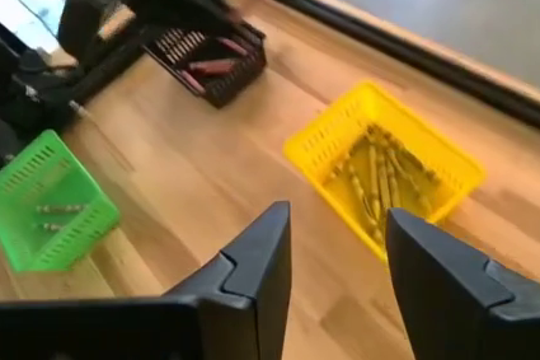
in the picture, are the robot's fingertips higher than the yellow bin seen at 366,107 No.
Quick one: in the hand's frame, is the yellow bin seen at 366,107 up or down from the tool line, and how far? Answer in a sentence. In the gripper's own frame, the vertical correction needed to align with the yellow bin seen at 366,107 is 52 millimeters down.
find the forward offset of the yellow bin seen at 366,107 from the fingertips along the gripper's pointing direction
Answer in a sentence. The remaining forward travel before the fingers are even with the yellow bin seen at 366,107 is 323 millimeters.
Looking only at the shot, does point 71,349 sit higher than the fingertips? No.
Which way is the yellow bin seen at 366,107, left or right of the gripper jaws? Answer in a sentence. The yellow bin seen at 366,107 lies to the gripper's right.
